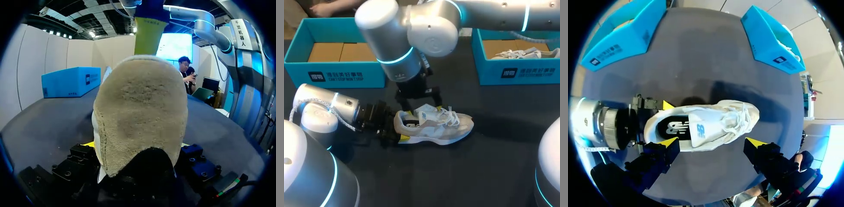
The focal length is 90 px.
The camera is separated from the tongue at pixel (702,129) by 15 cm.
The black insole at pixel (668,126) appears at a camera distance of 18 cm.
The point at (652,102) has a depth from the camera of 16 cm.
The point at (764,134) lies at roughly 32 cm from the camera.
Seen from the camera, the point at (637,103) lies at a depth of 13 cm.
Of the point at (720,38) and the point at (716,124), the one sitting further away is the point at (720,38).
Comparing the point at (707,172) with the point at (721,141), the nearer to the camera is the point at (721,141).
